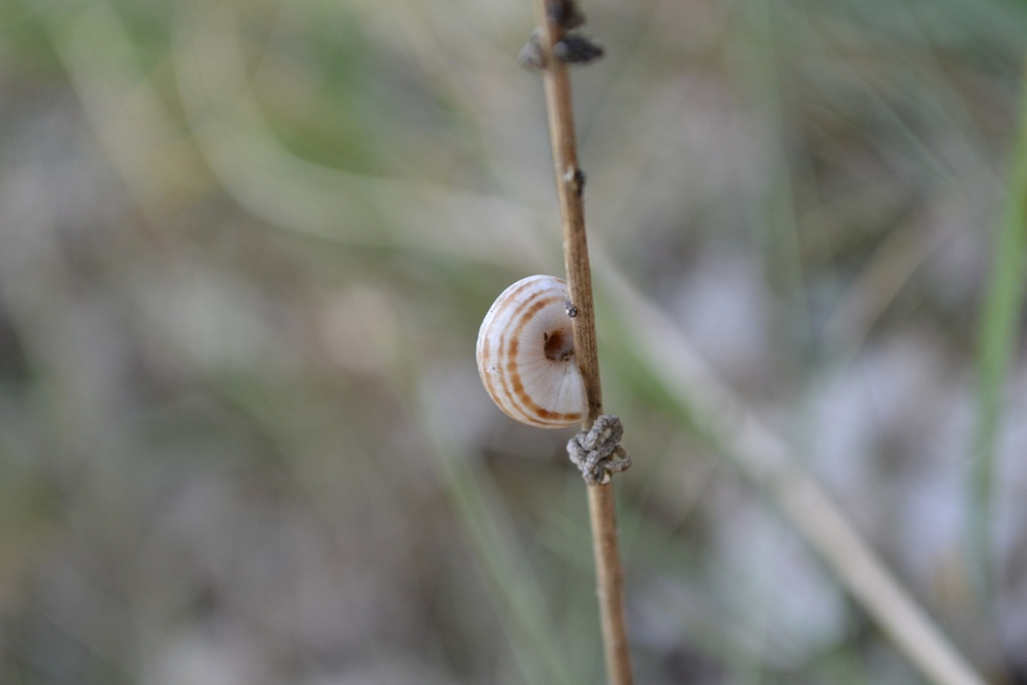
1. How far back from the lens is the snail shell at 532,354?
Relative to the camera, the snail shell at 532,354 sits at a depth of 3.9 inches.
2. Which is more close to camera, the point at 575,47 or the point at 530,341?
Checking the point at 575,47 against the point at 530,341, the one with less depth is the point at 575,47.
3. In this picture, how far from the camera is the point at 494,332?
The picture puts the point at 494,332 at a depth of 3.8 inches.
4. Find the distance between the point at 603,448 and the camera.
The distance from the camera to the point at 603,448 comes out to 3.3 inches.
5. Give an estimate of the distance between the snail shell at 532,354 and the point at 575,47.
Between the snail shell at 532,354 and the point at 575,47, the distance is 1.3 inches.
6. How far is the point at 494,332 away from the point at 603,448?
The vector from the point at 494,332 to the point at 603,448 has a length of 0.7 inches.
